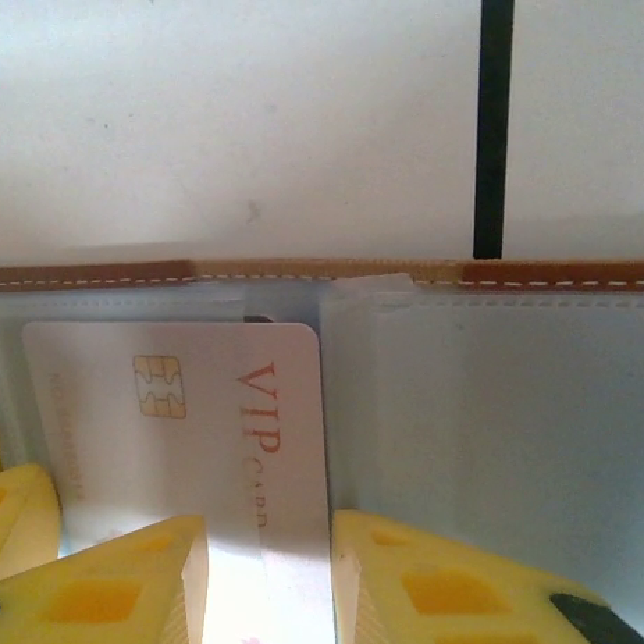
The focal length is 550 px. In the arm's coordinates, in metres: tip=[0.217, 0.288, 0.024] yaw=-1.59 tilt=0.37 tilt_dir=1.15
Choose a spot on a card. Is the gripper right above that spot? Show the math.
Card: at (189, 404)
Spot straight below the gripper: (276, 528)
Gap right in the picture ≈ -0.014 m
Gap up in the picture ≈ 0.023 m
Picture right, in the arm's axes = (cos(yaw), sin(yaw)) = (cos(-1.59), sin(-1.59)) = (-0.019, -1.000)
Picture up, in the arm's axes = (-sin(yaw), cos(yaw)) = (1.000, -0.019)
Move = gap right * picture right + gap up * picture up = -0.014 * (-0.019, -1.000) + 0.023 * (1.000, -0.019) = (0.023, 0.014) m
Target = tip + move = (0.217, 0.288) + (0.023, 0.014) = (0.240, 0.302) m
Length of the move = sqrt(0.023^2 + 0.014^2) = 0.027 m
Lined up (within 0.02 m)? 0.027 >= 0.02, so no
